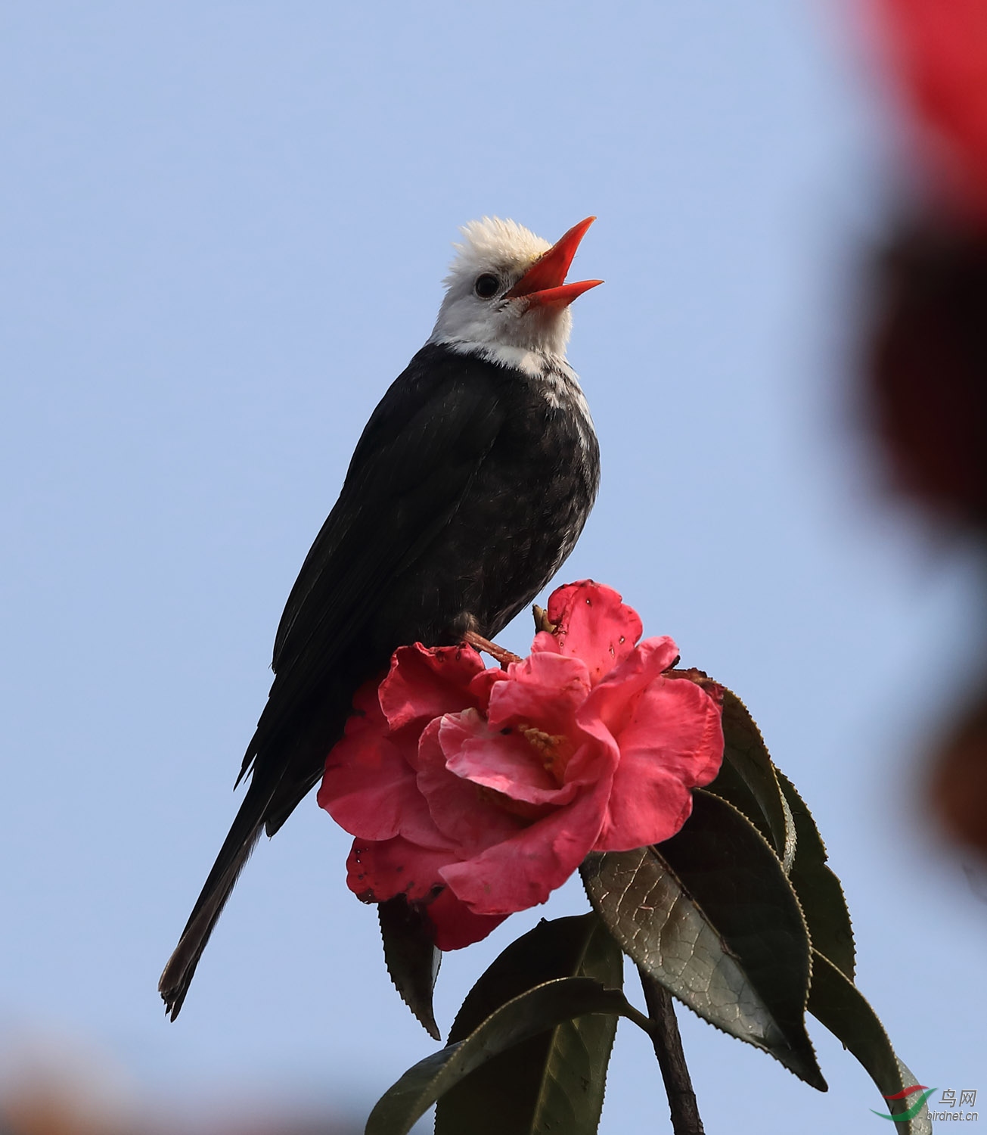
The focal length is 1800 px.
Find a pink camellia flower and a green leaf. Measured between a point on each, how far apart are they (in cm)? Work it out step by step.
Pink camellia flower: at (516, 765), depth ≈ 46.4 cm
Green leaf: at (715, 928), depth ≈ 45.8 cm
Difference across the image ≈ 6.5 cm
Depth difference = 46.4 − 45.8 = 0.6 cm
Distance = √(difference across the image² + depth difference²) = √(6.5² + 0.6²) = 6.5 cm
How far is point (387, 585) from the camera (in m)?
0.690
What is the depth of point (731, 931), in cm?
45.5
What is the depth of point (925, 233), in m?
0.296
